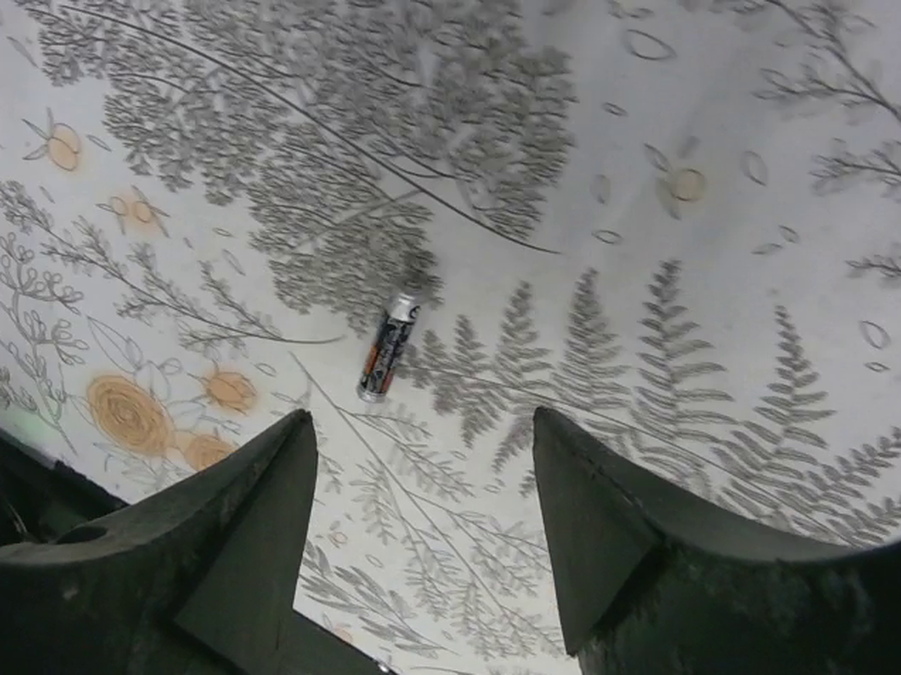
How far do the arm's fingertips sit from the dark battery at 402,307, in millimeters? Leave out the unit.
44
